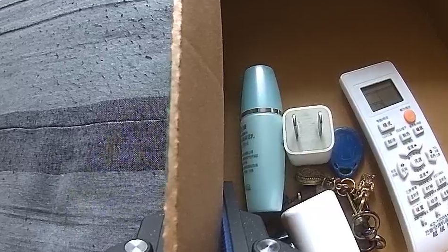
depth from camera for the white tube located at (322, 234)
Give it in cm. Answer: 11.8 centimetres or so.
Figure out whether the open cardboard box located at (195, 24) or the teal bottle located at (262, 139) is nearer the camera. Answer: The closer one is the open cardboard box.
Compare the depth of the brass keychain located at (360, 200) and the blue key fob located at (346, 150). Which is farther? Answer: The blue key fob is further away.
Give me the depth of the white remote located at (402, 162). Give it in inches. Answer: 5.4 inches, roughly.
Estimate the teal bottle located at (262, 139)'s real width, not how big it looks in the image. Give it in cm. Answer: 2.4 centimetres or so.
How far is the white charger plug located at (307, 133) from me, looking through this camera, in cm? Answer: It's about 15.0 centimetres away.
